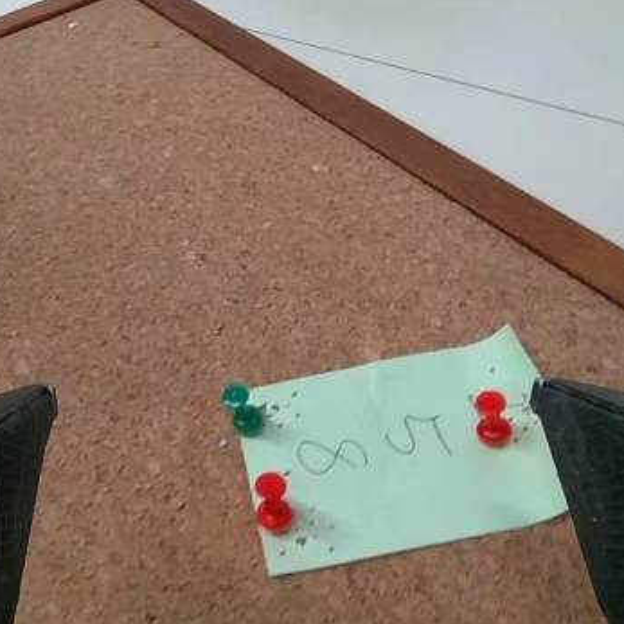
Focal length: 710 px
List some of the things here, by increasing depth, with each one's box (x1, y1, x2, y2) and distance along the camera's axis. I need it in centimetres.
red push pin: [255, 473, 295, 534], 15.1 cm
red push pin: [475, 390, 513, 448], 16.2 cm
green push pin: [221, 383, 250, 410], 16.3 cm
green paper note: [241, 327, 566, 575], 16.4 cm
green push pin: [234, 405, 264, 437], 17.0 cm

